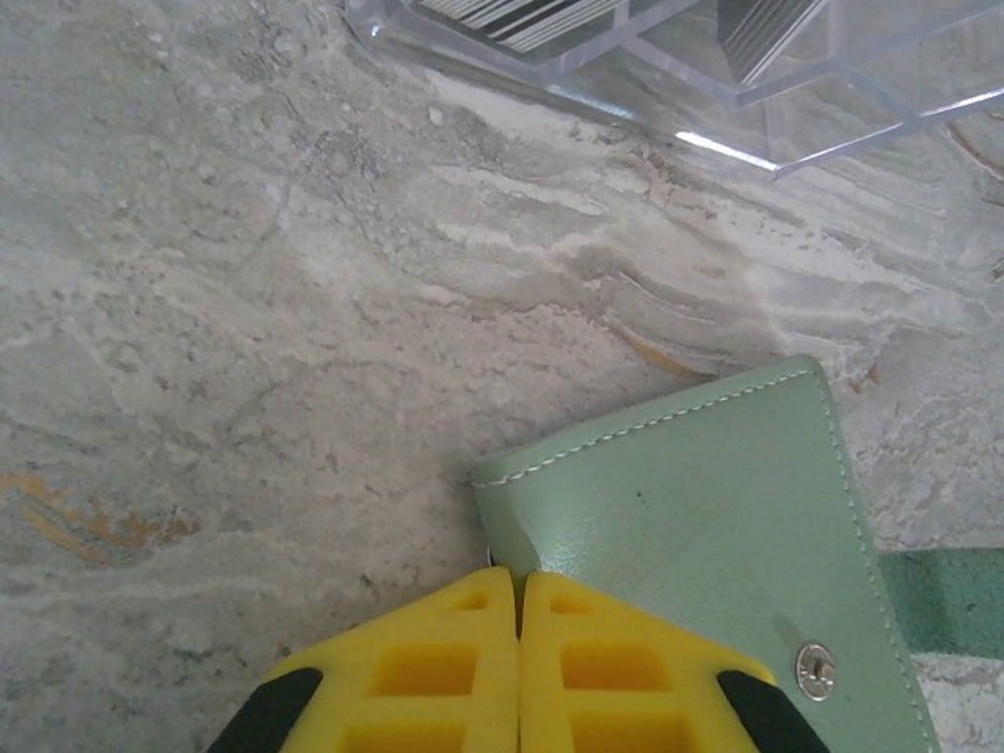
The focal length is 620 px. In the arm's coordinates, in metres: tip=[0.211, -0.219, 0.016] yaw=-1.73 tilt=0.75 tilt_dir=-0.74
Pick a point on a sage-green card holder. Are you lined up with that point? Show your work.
Sage-green card holder: at (702, 502)
Where the gripper would land if lowered straight down: (502, 602)
Error right in the picture ≈ 0.031 m
Error up in the picture ≈ 0.015 m
Picture right, in the arm's axes = (cos(yaw), sin(yaw)) = (cos(-1.73), sin(-1.73)) = (-0.159, -0.987)
Picture up, in the arm's axes = (-sin(yaw), cos(yaw)) = (0.987, -0.159)
Move = error right · picture right + error up · picture up = 0.031 · (-0.159, -0.987) + 0.015 · (0.987, -0.159) = (0.010, -0.033) m
Target = tip + move = (0.211, -0.219) + (0.010, -0.033) = (0.221, -0.252) m
Length of the move = √(0.010² + (-0.033)²) = 0.034 m
Lined up (within 0.02 m)? 0.034 ≥ 0.02, so no
